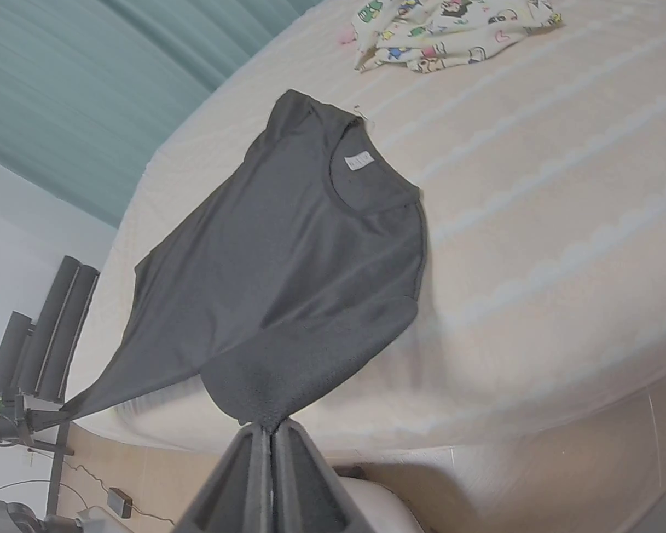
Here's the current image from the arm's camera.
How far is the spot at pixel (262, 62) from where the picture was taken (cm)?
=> Roughly 92.1 centimeters from the viewpoint.
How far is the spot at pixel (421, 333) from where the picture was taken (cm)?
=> Roughly 22.8 centimeters from the viewpoint.
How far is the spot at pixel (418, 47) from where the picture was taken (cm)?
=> Roughly 35.5 centimeters from the viewpoint.
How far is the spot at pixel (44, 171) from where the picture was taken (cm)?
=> Roughly 147.3 centimeters from the viewpoint.
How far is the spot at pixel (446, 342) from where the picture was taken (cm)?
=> Roughly 21.6 centimeters from the viewpoint.
